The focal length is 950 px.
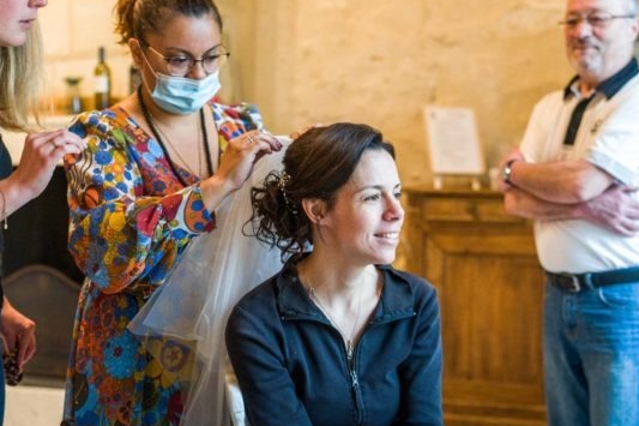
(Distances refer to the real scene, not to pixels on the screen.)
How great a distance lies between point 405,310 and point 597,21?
135cm

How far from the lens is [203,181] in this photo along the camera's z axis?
1.72m

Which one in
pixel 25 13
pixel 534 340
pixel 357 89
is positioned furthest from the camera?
pixel 357 89

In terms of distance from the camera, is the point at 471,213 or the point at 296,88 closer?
the point at 471,213

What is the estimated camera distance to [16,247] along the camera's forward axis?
4218mm

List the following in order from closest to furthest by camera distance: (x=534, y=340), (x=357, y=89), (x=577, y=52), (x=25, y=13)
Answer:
(x=25, y=13), (x=577, y=52), (x=534, y=340), (x=357, y=89)

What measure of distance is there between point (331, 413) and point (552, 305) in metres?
1.20

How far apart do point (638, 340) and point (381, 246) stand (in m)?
1.09

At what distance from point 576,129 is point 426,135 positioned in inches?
59.7

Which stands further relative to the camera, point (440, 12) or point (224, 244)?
point (440, 12)

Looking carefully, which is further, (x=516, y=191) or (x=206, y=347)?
(x=516, y=191)

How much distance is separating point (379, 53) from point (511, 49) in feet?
1.90

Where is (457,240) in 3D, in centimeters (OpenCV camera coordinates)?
(53, 11, 371)

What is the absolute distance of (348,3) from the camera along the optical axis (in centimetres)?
430

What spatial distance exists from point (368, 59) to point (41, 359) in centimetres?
197

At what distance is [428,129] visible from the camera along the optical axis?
13.3ft

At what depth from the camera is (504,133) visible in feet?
13.5

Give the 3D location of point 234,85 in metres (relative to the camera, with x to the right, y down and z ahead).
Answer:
(-0.39, -0.58, 4.30)

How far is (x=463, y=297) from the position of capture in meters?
3.71

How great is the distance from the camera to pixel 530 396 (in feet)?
12.0

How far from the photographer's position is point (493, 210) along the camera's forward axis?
11.9 ft

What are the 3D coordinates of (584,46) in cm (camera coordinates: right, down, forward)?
(75, -47, 270)

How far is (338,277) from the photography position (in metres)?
1.79
